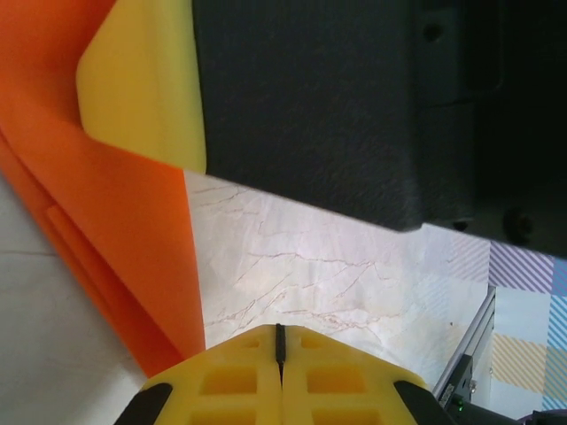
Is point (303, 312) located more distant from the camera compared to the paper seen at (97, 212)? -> Yes.
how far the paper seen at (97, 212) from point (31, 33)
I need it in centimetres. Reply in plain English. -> ~3.8 cm
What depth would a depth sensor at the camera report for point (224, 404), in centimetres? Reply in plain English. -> I'd say 5.7 cm.
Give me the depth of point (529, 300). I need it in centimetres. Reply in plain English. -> 56.4 cm from the camera.
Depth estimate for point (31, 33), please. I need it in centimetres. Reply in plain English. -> I'd estimate 6.9 cm.
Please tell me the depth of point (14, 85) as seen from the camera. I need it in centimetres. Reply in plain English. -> Somewhere near 6.7 cm.
